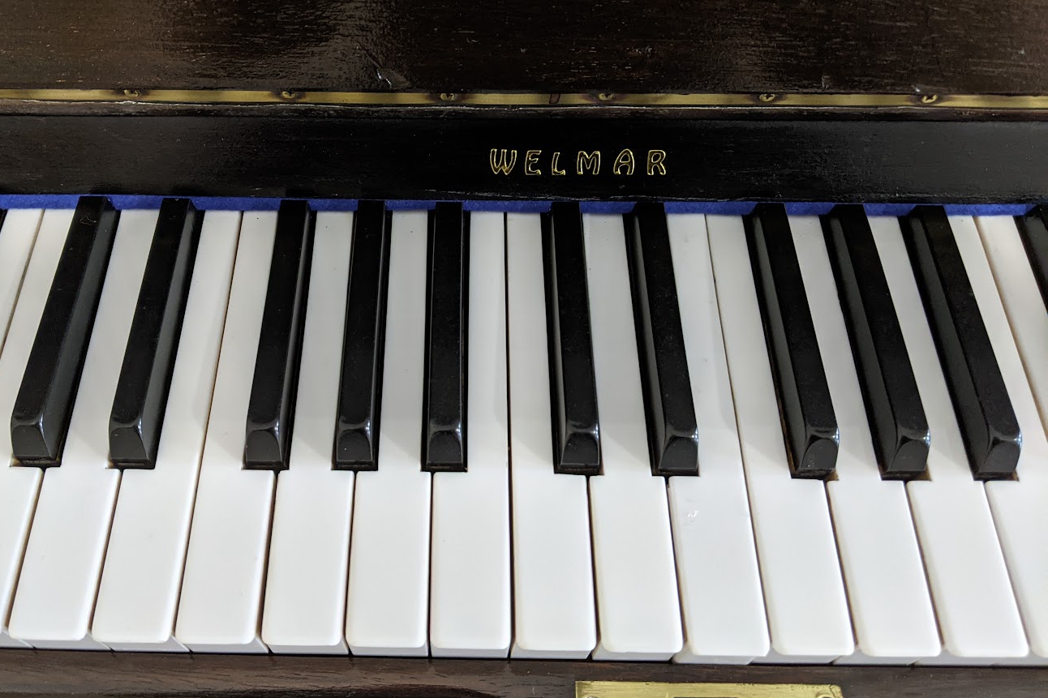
Any idea how wide the white piano key near column 770, row 479 is?
0.9 inches

What depth would a depth sensor at the camera report for the black piano key near column 878, row 344?
13.8 inches

If you measured the longest edge of the black piano key near column 878, row 344 and of the white piano key near column 770, row 479, which would be greater?
the white piano key

